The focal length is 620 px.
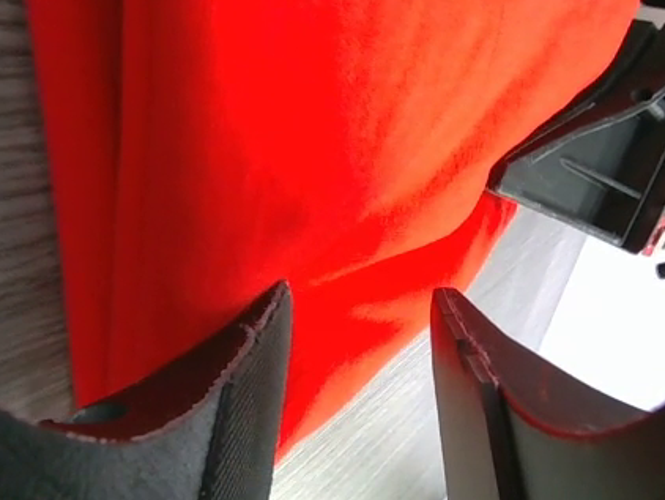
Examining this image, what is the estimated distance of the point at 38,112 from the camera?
0.297ft

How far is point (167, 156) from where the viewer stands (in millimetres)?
105

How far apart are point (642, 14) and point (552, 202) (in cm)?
12.3

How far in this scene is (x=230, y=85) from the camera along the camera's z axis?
0.350 feet

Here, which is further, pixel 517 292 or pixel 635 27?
pixel 517 292

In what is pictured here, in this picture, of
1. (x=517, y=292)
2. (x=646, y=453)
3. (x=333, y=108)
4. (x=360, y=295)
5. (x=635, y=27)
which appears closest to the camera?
(x=646, y=453)

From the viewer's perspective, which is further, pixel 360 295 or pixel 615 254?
pixel 615 254

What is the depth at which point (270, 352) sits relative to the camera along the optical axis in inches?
4.52

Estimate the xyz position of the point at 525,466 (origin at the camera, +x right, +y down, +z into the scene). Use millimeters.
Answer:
(19, 21, 61)

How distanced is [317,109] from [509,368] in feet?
0.217

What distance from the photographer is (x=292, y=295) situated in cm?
15.1

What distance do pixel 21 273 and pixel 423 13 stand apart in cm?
9.8

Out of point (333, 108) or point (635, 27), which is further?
point (635, 27)

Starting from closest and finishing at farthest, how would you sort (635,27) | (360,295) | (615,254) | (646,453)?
(646,453), (360,295), (635,27), (615,254)

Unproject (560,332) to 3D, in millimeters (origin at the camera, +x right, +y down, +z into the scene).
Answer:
(316, 114, 844)

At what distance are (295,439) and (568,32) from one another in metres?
0.157

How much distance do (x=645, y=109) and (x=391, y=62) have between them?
0.164m

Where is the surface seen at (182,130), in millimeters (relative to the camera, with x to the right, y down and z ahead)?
(-25, -20, 104)

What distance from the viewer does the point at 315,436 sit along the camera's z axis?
9.47 inches

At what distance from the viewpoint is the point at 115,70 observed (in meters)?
0.097

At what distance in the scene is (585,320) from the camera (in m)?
0.817

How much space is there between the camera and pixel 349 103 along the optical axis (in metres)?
0.133

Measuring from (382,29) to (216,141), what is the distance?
0.047 m
